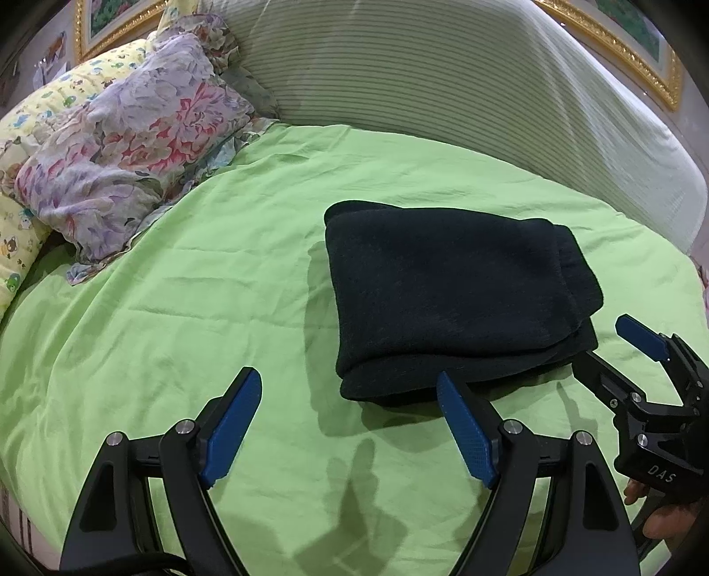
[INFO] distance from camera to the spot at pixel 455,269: 19.4 cm
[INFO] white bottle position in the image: no white bottle in this image
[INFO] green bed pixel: 185,310
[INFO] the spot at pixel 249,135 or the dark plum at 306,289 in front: not found
